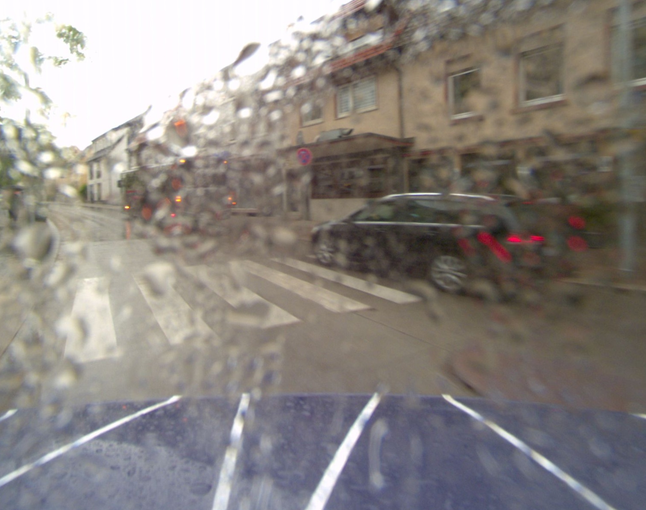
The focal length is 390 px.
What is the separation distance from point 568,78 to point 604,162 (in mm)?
2319

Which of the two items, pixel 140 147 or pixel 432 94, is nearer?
pixel 432 94

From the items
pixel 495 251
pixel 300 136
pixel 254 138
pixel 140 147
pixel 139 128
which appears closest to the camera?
pixel 495 251

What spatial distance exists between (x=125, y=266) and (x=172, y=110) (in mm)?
28937

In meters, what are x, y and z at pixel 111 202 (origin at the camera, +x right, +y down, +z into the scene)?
(-24.67, -5.79, 41.18)

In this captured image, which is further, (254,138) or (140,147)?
(140,147)

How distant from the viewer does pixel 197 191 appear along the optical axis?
15.1 m

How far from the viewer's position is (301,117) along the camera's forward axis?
58.5ft

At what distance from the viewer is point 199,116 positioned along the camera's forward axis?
80.5 feet

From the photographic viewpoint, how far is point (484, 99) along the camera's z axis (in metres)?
12.1

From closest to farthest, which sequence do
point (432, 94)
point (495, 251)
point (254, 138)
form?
point (495, 251) → point (432, 94) → point (254, 138)

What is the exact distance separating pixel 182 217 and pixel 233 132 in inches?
371

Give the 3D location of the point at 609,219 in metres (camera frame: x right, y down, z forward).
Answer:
(6.27, -0.91, 10.26)

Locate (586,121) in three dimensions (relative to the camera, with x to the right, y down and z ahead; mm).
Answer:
(6260, -3342, 10646)

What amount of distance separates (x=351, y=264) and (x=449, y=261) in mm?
1868

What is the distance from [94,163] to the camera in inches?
1804

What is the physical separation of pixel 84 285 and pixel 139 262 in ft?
7.10

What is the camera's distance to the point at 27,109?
7.42m

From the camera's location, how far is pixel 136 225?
18.1 metres

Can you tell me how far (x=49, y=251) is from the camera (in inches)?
414

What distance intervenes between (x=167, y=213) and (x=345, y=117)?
8.52 metres

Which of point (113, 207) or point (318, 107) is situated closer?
point (318, 107)

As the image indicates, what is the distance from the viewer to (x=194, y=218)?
15196 millimetres
